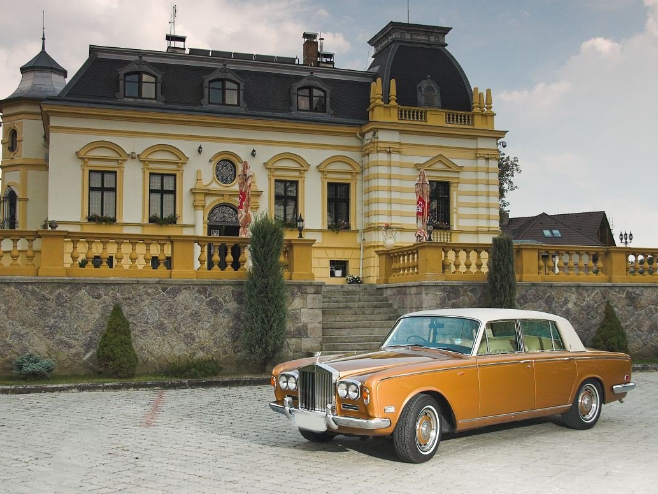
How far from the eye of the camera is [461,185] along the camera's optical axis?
27237 millimetres

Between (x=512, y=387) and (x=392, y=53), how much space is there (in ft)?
72.0

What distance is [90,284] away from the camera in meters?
14.8

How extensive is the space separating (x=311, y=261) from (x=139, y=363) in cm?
421

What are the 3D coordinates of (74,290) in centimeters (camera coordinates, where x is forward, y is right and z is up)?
(1468, -505, -87)

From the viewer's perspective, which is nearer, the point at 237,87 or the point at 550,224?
the point at 237,87

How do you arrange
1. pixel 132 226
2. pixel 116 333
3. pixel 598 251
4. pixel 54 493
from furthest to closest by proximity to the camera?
pixel 132 226
pixel 598 251
pixel 116 333
pixel 54 493

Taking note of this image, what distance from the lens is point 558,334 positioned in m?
9.70

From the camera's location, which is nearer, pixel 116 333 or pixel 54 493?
pixel 54 493

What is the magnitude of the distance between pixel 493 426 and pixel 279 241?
7.31m

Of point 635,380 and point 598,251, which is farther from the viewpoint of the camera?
point 598,251

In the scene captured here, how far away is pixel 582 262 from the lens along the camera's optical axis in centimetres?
1831

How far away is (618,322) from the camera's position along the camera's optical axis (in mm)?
17492

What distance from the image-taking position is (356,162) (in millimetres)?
27005

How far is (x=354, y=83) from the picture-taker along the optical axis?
2847 cm

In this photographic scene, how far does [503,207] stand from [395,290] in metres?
24.6

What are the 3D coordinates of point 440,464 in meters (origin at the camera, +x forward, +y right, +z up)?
(7.52, 1.14, -2.22)

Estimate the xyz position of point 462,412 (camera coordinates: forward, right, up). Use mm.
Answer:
(8021, 1454, -1809)

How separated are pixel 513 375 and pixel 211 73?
20.4 m

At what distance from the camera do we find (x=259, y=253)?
15.4m

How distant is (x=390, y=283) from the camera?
19.2 m

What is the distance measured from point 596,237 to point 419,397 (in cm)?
4953

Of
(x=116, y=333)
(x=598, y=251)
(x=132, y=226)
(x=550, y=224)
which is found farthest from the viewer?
(x=550, y=224)
